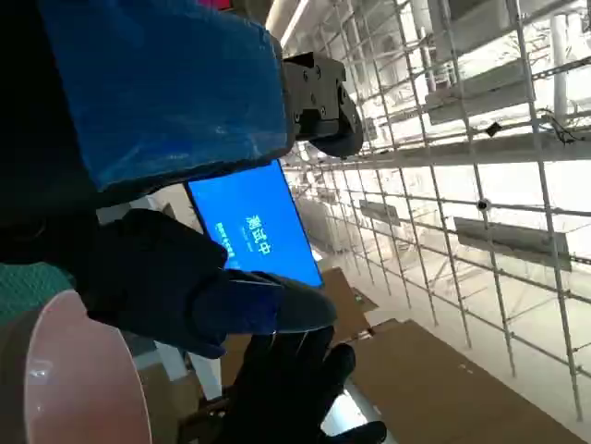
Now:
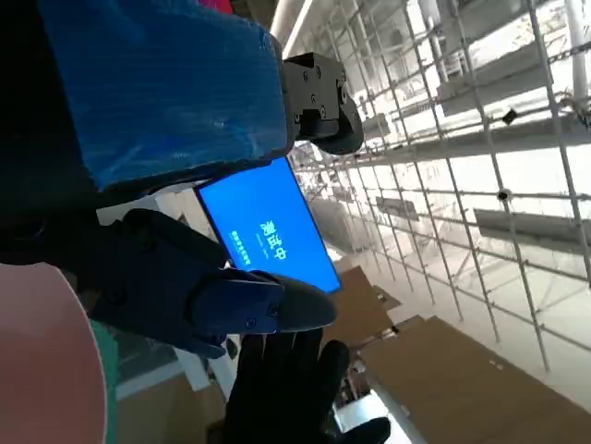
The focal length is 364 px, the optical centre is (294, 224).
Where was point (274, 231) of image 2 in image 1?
[260, 226]
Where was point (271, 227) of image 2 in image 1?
[256, 221]
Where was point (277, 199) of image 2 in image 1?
[265, 194]
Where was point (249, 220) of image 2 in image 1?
[235, 214]
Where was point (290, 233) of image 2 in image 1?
[276, 229]
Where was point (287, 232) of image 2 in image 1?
[273, 228]
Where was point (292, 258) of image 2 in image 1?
[276, 253]
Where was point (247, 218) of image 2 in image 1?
[234, 212]
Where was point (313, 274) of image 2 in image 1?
[296, 271]
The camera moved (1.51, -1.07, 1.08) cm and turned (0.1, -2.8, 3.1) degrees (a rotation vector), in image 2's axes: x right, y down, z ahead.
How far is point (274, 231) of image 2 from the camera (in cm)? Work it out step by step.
Same point in image 1: (260, 226)
Lens distortion: small
With the camera's turn undone = (260, 226) rotated by (-0.1, 2.8, -3.1) degrees = (278, 228)
Parallax in x = 278 − 274 = 4 px, too small to triangulate
Estimated depth ≈ 134.8 cm
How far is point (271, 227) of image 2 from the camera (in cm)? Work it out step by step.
Same point in image 1: (256, 221)
Lens distortion: small
With the camera's turn undone = (256, 221) rotated by (-0.1, 2.8, -3.1) degrees = (274, 223)
Parallax in y = 223 − 227 = -4 px, too small to triangulate
Estimated depth ≈ 134.6 cm
